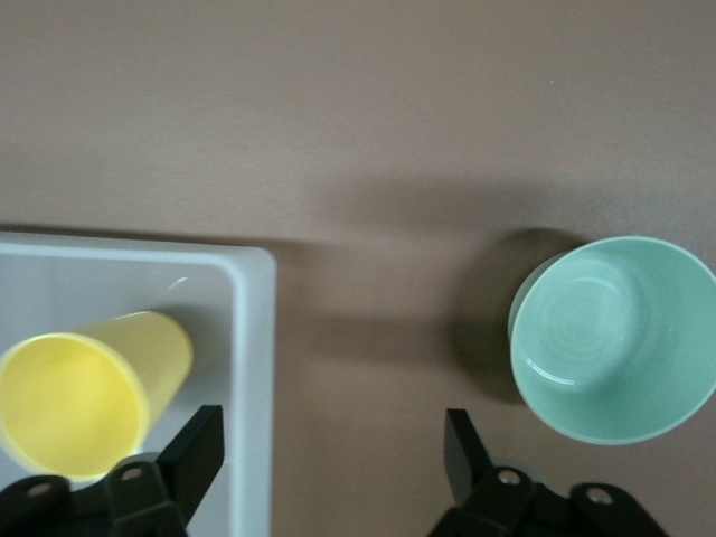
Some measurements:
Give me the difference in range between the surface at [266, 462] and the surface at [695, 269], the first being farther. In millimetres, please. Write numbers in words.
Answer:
Fifty-two millimetres
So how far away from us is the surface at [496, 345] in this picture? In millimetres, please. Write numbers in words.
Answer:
Two hundred eighty-eight millimetres
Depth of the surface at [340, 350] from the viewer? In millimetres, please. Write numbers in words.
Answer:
Two hundred ninety-one millimetres
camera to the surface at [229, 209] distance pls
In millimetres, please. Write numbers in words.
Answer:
Two hundred seventy-seven millimetres
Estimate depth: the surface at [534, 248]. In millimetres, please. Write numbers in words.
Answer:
Two hundred seventy-seven millimetres
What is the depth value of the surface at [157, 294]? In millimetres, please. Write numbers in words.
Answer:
Two hundred eighty-eight millimetres
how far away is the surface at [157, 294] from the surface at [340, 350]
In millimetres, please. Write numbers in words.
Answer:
One hundred twenty-eight millimetres
